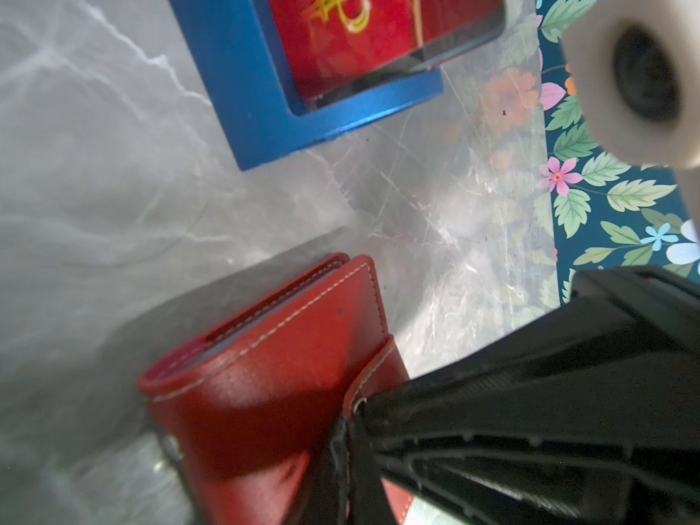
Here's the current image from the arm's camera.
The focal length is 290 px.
Depth reading at the spot at (107, 303)?
[1] 0.033 m
[2] 0.018 m
[3] 0.063 m
[3] 0.063 m
For the log: distance between the spot at (291, 250) and the spot at (393, 212)?
[1] 0.037 m
[2] 0.063 m
[2] 0.063 m
Quick one: depth of the spot at (393, 212)?
[1] 0.141 m
[2] 0.054 m
[3] 0.229 m
[4] 0.087 m
[1] 0.141 m
Depth of the spot at (342, 176) from the viewer?
[1] 0.825 m
[2] 0.221 m
[3] 0.427 m
[4] 0.114 m
[4] 0.114 m
how far apart the spot at (218, 394) and the spot at (229, 174)
[1] 0.053 m
[2] 0.024 m
[3] 0.079 m
[4] 0.036 m
[1] 0.053 m
how far away is the spot at (291, 250) from the camera in this shot
[1] 0.265 m
[2] 0.059 m
[3] 0.160 m
[4] 0.097 m
[4] 0.097 m
How far do you reckon the spot at (342, 176) is from the spot at (393, 50)?
[1] 0.048 m
[2] 0.022 m
[3] 0.104 m
[4] 0.224 m
[1] 0.048 m
For this image, determine the depth of the spot at (218, 394).
[1] 0.065 m
[2] 0.030 m
[3] 0.142 m
[1] 0.065 m
